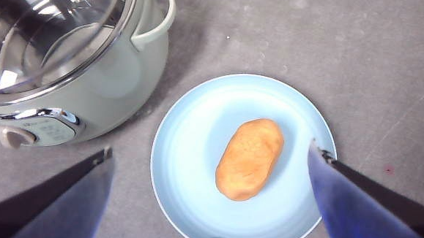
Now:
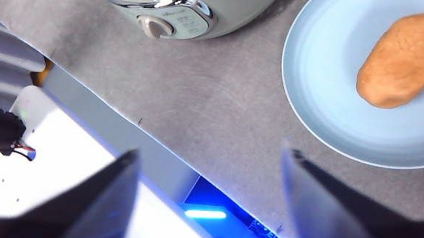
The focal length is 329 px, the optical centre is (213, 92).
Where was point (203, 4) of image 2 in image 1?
[69, 114]
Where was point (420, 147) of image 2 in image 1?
[271, 233]
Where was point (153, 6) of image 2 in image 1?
[13, 117]
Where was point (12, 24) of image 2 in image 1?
out of view
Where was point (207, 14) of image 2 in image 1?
[74, 122]
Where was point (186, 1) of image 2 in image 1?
[50, 111]
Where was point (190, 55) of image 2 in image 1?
[56, 160]
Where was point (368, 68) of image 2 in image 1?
[222, 168]
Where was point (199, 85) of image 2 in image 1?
hidden
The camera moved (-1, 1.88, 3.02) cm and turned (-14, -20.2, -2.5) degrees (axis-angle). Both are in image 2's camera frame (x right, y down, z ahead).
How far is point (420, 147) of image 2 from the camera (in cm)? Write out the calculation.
In image 1: (271, 233)
Lens distortion: small
Without the rotation = (271, 233) rotated by (14, 20.2, 2.5) degrees = (390, 161)
Disparity in x = 390 - 420 = -30 px
Pixels from centre = 390 - 213 = 177 px
Depth = (focal length * move right - pixels from centre * move ahead) / disparity = (329 * (-1) - 177 * 3.02) / (-30) = (-329 - 534.54) / (-30) = -863.54 / (-30) = 28.8 cm
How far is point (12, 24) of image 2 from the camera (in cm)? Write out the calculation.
In image 1: out of view, so can't triangulate
Estimated depth: about 60.3 cm
